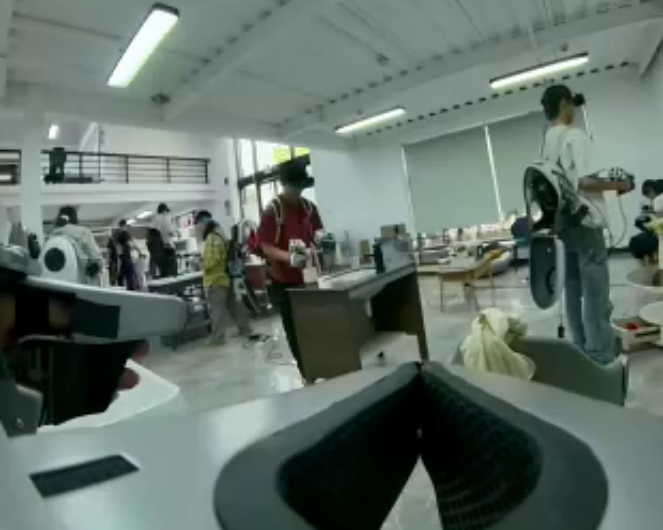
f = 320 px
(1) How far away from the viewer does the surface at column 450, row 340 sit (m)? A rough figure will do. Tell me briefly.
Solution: Somewhere near 2.5 meters.
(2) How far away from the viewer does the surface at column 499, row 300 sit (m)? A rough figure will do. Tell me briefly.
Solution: Somewhere near 3.1 meters.
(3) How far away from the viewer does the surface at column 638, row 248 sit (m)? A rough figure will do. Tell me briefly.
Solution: Somewhere near 2.4 meters.
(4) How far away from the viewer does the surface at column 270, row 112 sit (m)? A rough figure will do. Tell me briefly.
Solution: Somewhere near 4.4 meters.
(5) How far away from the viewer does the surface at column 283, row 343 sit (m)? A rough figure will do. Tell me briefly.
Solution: Somewhere near 3.3 meters.
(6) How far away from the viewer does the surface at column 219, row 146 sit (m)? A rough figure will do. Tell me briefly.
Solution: Somewhere near 5.5 meters.
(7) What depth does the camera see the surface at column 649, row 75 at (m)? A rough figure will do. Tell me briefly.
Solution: Close to 2.4 meters.
